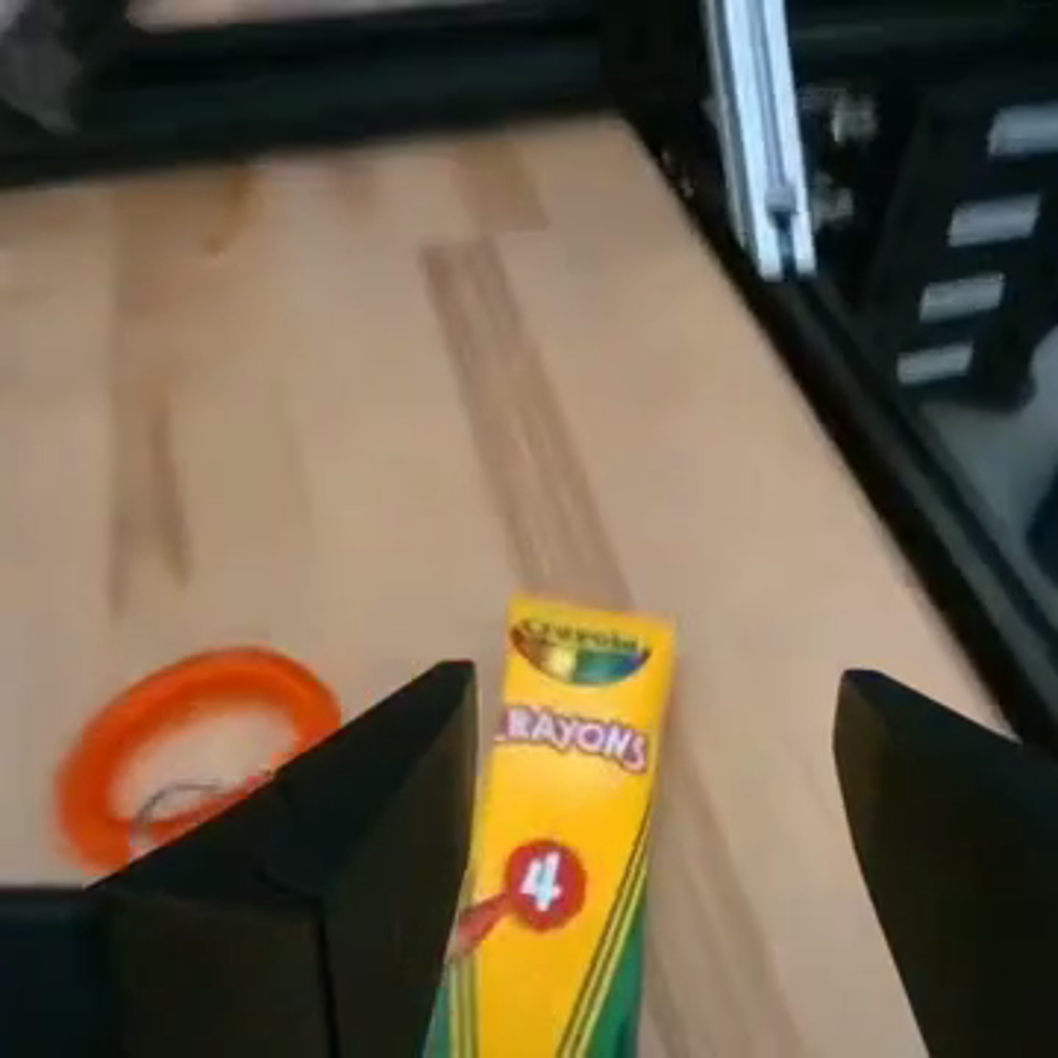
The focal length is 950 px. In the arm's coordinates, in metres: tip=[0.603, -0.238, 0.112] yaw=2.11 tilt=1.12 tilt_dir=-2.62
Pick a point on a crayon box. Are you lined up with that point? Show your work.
Crayon box: at (559, 839)
Spot straight below the gripper: (608, 946)
Offset right in the picture ≈ -0.009 m
Offset up in the picture ≈ 0.017 m
Picture right, in the arm's axes = (cos(yaw), sin(yaw)) = (cos(2.11), sin(2.11)) = (-0.513, 0.858)
Picture up, in the arm's axes = (-sin(yaw), cos(yaw)) = (-0.858, -0.513)
Move = offset right × picture right + offset up × picture up = -0.009 × (-0.513, 0.858) + 0.017 × (-0.858, -0.513) = (-0.010, -0.016) m
Target = tip + move = (0.603, -0.238) + (-0.010, -0.016) = (0.593, -0.254) m
Distance to move = √((-0.010)² + (-0.016)²) = 0.019 m
Lined up (within 0.02 m)? 0.019 < 0.02, so yes
